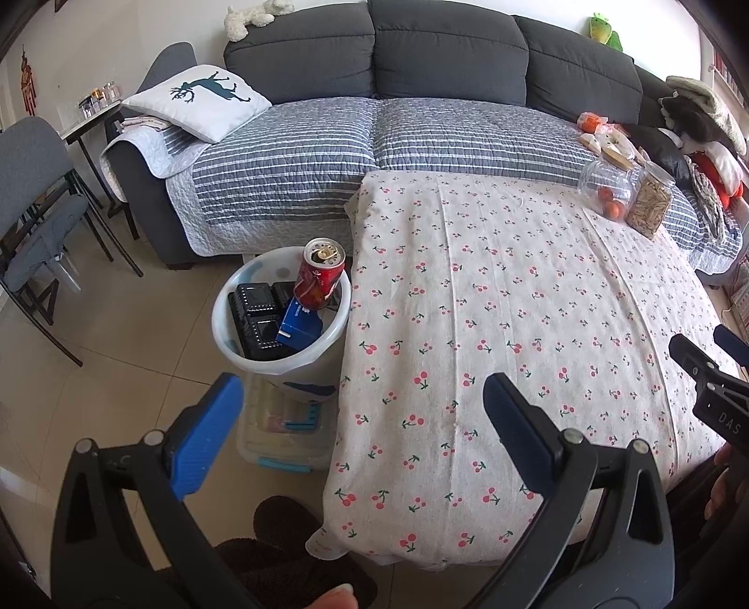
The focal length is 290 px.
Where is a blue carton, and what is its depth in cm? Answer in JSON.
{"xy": [298, 328], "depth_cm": 34.3}
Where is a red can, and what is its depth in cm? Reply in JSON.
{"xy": [321, 275], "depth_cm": 32.3}
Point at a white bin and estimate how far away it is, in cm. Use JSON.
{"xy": [224, 324], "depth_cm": 35.4}
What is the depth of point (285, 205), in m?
0.62
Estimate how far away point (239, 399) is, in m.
0.10
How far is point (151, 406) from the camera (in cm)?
56.2
